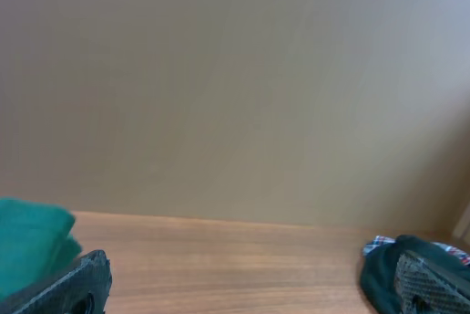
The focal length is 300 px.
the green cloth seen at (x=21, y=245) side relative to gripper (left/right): left
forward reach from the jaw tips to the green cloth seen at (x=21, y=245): 20.3 centimetres
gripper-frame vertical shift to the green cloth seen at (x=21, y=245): 17.8 centimetres down
